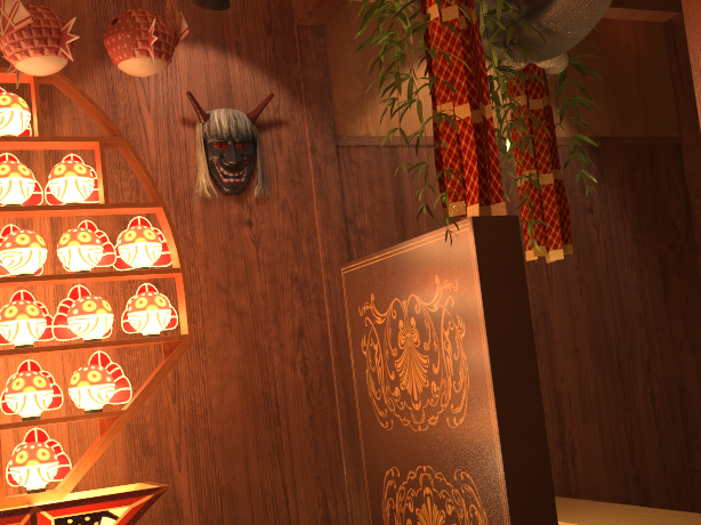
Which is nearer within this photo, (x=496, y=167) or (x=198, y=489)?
(x=496, y=167)

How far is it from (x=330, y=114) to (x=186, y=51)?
25.2 inches

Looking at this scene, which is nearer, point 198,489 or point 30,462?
point 30,462

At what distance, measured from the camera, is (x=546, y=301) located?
4.61 meters

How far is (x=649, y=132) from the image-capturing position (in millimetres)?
4986

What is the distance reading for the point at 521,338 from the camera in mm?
2617

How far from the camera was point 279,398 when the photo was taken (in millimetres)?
4059

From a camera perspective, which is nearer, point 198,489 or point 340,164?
point 198,489

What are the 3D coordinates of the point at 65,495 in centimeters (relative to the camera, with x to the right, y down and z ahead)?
(-86, 71, 311)

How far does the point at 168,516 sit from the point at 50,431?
0.53 m

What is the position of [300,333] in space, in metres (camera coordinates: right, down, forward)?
(-0.20, 0.29, 4.14)

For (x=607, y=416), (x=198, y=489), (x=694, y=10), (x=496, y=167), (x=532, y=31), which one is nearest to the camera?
(x=694, y=10)

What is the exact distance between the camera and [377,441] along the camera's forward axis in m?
3.13

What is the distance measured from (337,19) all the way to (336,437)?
180cm

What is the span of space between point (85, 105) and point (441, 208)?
1.70 m

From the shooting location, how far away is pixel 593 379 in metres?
4.64

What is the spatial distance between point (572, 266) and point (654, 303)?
0.50 m

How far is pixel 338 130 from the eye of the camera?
434 cm

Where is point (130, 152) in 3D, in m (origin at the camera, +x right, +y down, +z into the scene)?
(-0.71, -0.36, 3.37)

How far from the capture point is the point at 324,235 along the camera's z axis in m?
4.24

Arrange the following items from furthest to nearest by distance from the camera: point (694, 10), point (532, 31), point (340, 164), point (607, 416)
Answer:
point (607, 416) > point (340, 164) > point (532, 31) > point (694, 10)

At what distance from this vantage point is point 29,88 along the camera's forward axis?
3.90m

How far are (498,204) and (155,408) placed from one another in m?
1.72
